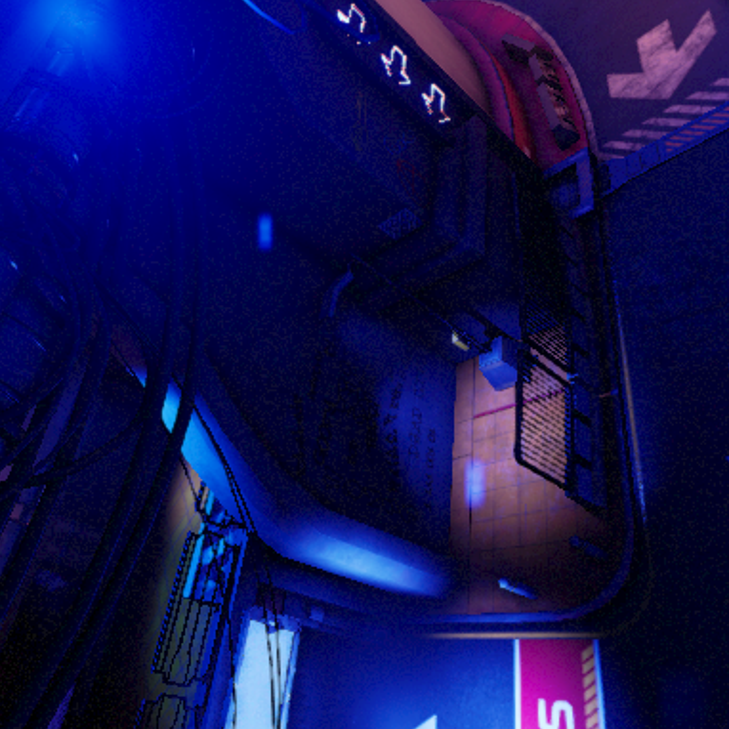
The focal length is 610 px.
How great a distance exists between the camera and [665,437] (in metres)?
12.5

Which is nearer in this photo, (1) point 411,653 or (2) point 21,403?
(2) point 21,403

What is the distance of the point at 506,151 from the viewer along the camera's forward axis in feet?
56.9

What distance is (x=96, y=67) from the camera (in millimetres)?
6826

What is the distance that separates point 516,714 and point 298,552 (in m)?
5.33

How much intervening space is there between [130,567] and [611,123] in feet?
56.8

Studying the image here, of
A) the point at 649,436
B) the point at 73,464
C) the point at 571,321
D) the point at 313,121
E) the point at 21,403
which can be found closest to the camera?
the point at 21,403

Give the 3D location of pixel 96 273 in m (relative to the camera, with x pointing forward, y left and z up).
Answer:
(7.63, 3.40, 1.16)

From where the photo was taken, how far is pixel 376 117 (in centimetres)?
1337

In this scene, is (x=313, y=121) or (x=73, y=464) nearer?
(x=73, y=464)

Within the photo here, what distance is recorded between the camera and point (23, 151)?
645 cm

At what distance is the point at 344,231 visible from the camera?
46.5ft

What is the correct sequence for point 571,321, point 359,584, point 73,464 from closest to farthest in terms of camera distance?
point 73,464 → point 571,321 → point 359,584

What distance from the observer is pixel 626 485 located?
41.0 ft

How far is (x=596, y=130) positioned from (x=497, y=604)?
1352cm

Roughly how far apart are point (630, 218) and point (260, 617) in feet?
42.4

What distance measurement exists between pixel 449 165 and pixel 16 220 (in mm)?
10847

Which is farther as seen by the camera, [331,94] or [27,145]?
[331,94]

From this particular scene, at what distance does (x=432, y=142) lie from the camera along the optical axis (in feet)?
48.4

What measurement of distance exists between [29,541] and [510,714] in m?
10.2

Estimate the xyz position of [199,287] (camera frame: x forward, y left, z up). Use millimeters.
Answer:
(8454, 2318, 1092)

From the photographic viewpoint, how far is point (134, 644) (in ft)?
51.6

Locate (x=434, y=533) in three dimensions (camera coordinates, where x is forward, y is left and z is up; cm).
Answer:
(1499, -166, -406)
